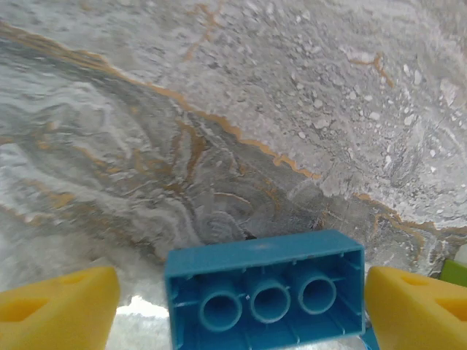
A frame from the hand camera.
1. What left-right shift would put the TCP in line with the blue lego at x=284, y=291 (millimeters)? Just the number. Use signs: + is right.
14
